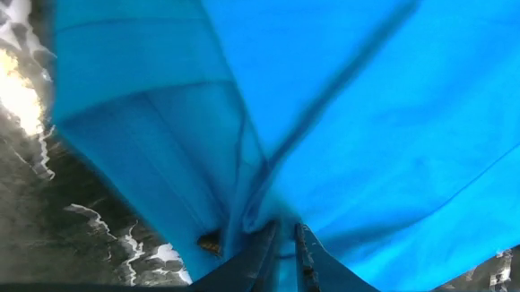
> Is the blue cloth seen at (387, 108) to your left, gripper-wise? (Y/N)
N.
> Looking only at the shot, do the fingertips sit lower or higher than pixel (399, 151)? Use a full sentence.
The fingertips are lower in the shot.
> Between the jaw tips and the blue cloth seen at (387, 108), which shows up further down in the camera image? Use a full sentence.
In the camera image, the jaw tips appear further down.
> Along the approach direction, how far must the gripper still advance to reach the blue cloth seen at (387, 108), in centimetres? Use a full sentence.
The approach depth from the fingertips to the blue cloth seen at (387, 108) is about 3.3 centimeters.
